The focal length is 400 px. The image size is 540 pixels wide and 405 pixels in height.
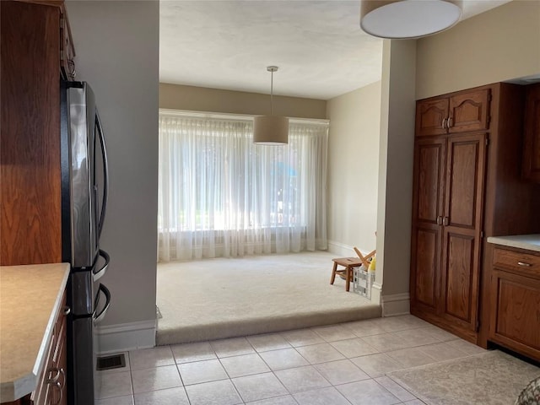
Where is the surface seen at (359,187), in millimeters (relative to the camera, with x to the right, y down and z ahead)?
(1291, -214, 5773)

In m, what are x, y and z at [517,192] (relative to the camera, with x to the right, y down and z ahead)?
(1.91, -0.07, 3.06)

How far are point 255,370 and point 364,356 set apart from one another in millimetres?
832

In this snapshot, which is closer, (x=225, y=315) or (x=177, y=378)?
(x=177, y=378)

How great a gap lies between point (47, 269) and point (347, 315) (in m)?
2.60

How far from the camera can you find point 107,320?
9.49 ft

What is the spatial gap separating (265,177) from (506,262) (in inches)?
151

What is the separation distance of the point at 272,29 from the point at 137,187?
1788mm

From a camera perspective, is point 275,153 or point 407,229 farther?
point 275,153

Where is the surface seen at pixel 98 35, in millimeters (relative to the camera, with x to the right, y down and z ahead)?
(-1196, -1167, 2773)

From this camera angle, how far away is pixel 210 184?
587 cm

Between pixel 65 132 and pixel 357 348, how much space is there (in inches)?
98.3

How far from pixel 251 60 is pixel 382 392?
3.46 m

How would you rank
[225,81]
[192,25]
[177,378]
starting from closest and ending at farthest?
1. [177,378]
2. [192,25]
3. [225,81]

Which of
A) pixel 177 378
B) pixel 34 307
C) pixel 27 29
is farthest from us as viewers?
pixel 177 378

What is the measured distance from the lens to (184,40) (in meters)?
3.71

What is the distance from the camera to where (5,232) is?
180 centimetres

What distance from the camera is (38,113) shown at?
181 cm

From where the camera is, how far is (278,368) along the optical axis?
8.96ft

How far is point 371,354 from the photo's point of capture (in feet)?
9.71

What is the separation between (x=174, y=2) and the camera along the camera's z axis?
2934 mm

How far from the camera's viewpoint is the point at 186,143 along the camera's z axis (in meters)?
5.71
